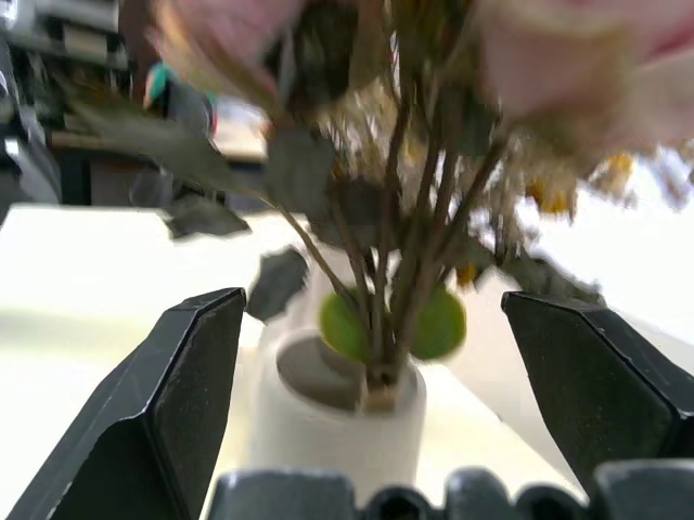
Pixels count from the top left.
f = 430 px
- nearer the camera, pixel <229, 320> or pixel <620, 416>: pixel <620, 416>
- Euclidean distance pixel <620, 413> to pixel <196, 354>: 2.6 inches
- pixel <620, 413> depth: 2.6 inches
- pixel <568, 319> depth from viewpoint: 3.1 inches
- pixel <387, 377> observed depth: 6.5 inches
